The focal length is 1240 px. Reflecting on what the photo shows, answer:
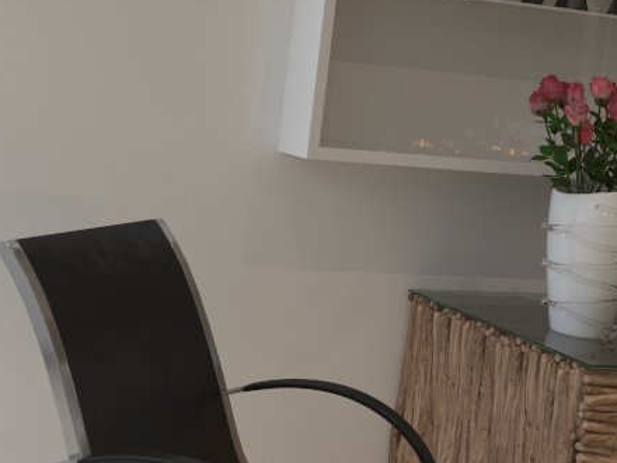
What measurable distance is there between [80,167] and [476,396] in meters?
1.17

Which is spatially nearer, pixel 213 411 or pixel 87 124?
pixel 213 411

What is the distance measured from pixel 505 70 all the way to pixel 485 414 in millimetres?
912

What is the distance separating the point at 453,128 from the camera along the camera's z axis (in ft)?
11.1

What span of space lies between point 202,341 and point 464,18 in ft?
3.76

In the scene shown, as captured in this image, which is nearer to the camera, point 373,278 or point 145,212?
point 145,212

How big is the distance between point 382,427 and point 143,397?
3.96 ft

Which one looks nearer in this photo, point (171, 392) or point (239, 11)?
point (171, 392)

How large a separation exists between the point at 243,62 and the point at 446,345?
93 cm

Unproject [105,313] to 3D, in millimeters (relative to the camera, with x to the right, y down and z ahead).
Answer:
(-417, 170, 2555)

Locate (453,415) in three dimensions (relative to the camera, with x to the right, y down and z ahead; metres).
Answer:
(0.38, 0.48, 3.39)

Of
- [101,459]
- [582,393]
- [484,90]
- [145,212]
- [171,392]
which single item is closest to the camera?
[101,459]

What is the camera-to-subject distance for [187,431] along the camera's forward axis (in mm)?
2719

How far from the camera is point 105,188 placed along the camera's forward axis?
3.14 meters

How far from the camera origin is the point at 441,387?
11.3 ft

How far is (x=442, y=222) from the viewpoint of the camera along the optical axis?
3.62m

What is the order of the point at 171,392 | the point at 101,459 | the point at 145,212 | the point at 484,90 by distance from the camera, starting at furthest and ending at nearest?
the point at 484,90, the point at 145,212, the point at 171,392, the point at 101,459

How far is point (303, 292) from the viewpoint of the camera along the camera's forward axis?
3.46m

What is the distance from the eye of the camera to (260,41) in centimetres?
326

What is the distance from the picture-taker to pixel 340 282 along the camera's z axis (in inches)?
138

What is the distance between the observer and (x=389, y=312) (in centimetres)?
359

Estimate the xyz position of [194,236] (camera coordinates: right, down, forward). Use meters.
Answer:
(-0.30, 0.01, 3.28)

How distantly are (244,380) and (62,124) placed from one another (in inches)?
34.6
